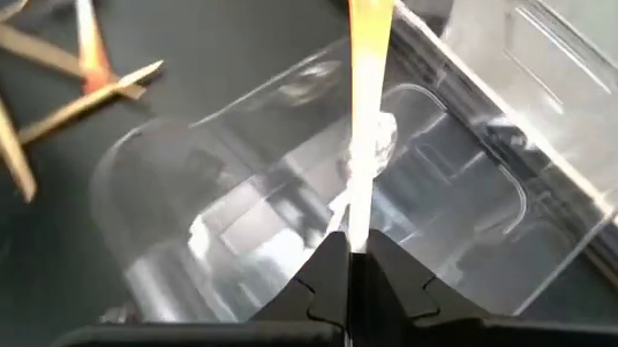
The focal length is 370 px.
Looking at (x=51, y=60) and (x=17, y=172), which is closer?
(x=17, y=172)

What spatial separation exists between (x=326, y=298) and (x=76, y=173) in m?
0.268

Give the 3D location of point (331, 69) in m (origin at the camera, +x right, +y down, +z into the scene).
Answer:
(0.020, -0.092, 0.335)

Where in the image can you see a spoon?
[364, 78]

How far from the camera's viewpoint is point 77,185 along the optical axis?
269 millimetres

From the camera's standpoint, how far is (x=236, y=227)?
0.269 metres

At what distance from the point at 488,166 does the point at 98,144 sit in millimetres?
305

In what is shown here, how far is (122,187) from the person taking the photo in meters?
0.272

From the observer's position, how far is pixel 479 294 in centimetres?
26.4

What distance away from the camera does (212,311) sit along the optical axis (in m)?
0.245

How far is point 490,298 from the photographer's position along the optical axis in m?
0.264

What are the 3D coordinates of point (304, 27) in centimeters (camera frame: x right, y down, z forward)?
(-0.4, -13.5, 34.9)

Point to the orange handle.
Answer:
[368,32]

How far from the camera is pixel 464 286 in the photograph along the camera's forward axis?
10.44 inches

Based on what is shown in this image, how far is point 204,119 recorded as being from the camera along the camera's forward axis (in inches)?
11.89

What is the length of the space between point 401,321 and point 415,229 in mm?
221

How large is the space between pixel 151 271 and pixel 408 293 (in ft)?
0.744

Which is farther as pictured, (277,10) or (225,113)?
(277,10)

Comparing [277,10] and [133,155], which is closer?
[133,155]
